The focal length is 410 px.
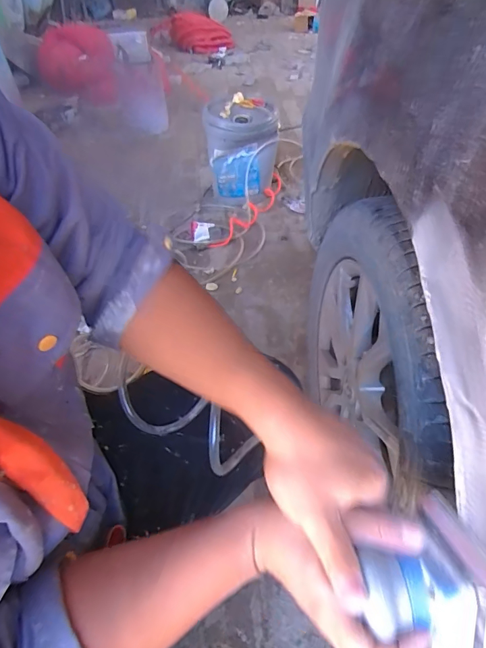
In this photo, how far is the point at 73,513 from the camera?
0.31 metres

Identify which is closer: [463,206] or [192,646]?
[463,206]

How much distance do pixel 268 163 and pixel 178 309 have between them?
154.9cm

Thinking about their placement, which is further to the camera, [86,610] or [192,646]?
[192,646]

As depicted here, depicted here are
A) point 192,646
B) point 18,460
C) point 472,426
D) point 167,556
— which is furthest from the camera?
point 192,646

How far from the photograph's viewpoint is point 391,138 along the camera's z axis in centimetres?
39.5

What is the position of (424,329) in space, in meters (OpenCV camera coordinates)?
(0.190, 0.005, 0.426)

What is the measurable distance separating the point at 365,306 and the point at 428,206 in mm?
315

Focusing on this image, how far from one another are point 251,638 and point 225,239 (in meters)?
1.21

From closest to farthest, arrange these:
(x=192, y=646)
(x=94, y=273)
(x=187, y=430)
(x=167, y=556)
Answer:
(x=167, y=556) → (x=94, y=273) → (x=187, y=430) → (x=192, y=646)

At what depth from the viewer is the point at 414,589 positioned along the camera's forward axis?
0.908 ft

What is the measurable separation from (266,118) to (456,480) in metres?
1.50

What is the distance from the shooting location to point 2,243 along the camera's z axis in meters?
0.24

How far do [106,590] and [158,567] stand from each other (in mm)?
40

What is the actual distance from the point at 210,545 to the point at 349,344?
0.45 metres

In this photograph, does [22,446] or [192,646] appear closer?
[22,446]

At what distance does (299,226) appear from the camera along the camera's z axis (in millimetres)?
1634

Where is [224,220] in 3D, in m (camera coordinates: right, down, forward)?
(-0.075, -0.421, 1.660)

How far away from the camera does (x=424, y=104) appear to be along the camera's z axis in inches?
12.92

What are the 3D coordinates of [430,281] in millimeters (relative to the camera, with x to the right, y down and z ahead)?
(152, -34, 333)

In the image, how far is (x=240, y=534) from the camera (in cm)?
33.0

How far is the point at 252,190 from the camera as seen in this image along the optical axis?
1.70 m

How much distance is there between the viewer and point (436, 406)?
0.41 metres
